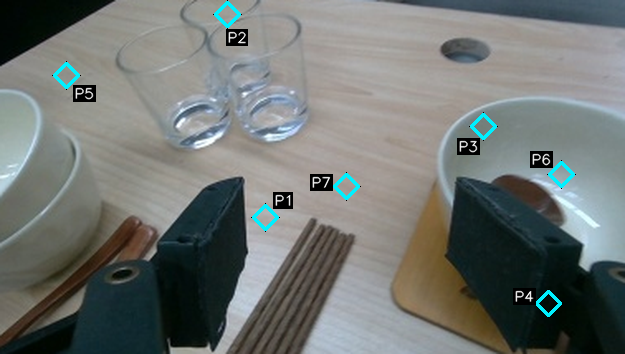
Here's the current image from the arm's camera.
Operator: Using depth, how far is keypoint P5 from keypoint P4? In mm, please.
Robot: A straight line from keypoint P5 to keypoint P4 would be 534 mm long.
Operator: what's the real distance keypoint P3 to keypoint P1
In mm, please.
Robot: The estimated distance from keypoint P1 to keypoint P3 is 159 mm.
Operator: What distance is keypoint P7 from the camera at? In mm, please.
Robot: In camera coordinates, keypoint P7 has a depth of 276 mm.
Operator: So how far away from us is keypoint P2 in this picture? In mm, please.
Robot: Keypoint P2 appears at a camera distance of 342 mm.
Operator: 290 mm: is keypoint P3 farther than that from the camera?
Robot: No
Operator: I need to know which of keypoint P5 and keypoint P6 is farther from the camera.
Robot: Ranking keypoint P5 and keypoint P6 by depth, the farther comes out as keypoint P5.
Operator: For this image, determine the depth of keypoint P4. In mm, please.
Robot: The camera sees keypoint P4 at a depth of 69 mm.
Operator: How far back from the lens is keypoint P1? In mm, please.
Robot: Keypoint P1 has a depth from the camera of 266 mm.
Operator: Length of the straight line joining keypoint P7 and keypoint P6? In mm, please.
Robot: The distance separating keypoint P7 and keypoint P6 is roughly 141 mm.
